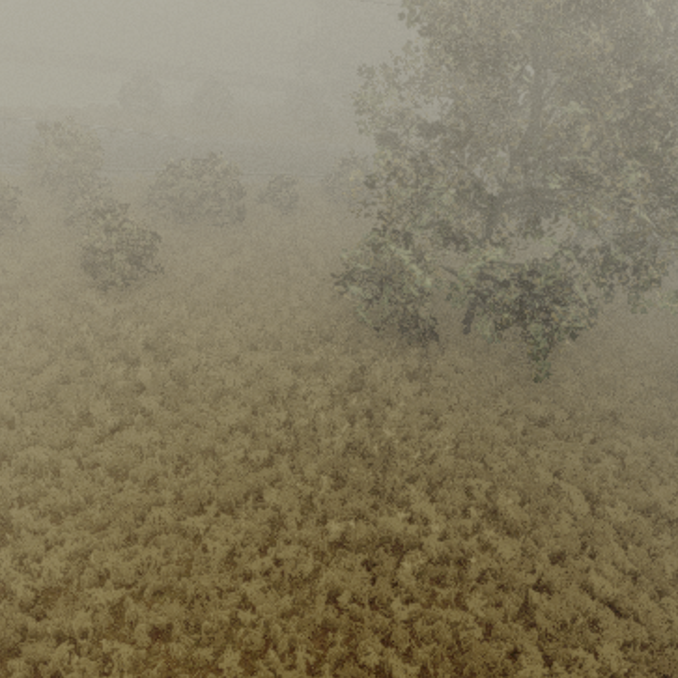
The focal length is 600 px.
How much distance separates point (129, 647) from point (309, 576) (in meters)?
3.67

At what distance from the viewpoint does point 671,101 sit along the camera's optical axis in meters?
15.4

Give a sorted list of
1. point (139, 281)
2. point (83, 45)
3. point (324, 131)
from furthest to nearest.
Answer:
1. point (83, 45)
2. point (324, 131)
3. point (139, 281)

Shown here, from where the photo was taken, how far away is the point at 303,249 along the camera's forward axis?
89.2 feet

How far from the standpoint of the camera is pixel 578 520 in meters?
15.2

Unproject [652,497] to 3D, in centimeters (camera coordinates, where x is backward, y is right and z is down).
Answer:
(-1596, 844, 425)

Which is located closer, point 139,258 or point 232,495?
point 232,495

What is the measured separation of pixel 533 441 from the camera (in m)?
17.8

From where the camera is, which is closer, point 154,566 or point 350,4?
point 154,566

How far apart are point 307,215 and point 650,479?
69.7ft

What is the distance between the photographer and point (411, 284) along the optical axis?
1996 cm

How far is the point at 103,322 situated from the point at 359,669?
43.7 ft

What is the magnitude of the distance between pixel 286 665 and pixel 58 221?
21.5 metres

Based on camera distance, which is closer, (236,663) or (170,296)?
(236,663)

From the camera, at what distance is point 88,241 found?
20822mm

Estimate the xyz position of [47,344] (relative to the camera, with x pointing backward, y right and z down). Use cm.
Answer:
(-1814, -874, 15)

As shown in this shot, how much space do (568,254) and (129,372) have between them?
1360 centimetres

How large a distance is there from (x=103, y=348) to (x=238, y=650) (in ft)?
33.0

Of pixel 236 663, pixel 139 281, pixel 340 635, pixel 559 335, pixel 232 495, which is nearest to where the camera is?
pixel 236 663

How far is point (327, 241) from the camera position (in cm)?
2917

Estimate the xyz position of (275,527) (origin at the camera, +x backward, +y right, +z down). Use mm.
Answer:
(-13724, -1442, 4285)

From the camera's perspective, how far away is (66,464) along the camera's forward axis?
551 inches

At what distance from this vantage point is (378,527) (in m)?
13.9
